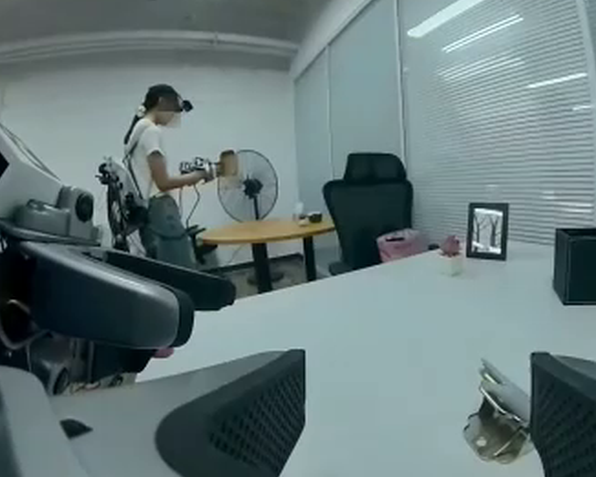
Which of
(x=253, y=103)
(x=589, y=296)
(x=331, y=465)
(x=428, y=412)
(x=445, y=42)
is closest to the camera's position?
(x=331, y=465)

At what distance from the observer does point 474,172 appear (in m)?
1.05

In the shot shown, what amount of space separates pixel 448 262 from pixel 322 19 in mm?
2933

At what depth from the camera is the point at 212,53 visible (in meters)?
3.28

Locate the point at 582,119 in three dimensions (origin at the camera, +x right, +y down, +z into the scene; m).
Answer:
(0.907, -0.411, 0.536)

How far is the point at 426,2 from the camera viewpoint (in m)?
1.12

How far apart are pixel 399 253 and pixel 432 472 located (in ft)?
3.96

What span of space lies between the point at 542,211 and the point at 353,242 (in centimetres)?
91.0

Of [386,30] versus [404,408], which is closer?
[404,408]

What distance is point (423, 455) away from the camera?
17.3cm

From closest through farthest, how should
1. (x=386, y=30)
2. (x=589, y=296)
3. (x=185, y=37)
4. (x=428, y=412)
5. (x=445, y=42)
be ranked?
1. (x=428, y=412)
2. (x=589, y=296)
3. (x=445, y=42)
4. (x=386, y=30)
5. (x=185, y=37)

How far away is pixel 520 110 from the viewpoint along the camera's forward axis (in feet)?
2.51

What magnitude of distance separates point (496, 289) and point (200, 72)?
12.906ft

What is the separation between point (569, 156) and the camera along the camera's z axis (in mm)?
610

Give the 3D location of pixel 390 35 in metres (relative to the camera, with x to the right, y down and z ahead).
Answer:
(0.495, -1.325, 1.467)

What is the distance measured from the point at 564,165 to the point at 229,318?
1.11 m

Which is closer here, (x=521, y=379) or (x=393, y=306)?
(x=521, y=379)

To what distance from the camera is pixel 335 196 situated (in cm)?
139.8

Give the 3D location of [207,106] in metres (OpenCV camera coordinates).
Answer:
(-1.181, -1.553, 3.356)

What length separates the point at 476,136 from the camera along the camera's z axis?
1.00m

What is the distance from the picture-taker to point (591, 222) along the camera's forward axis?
570mm

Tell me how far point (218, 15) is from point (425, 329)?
4.02 metres
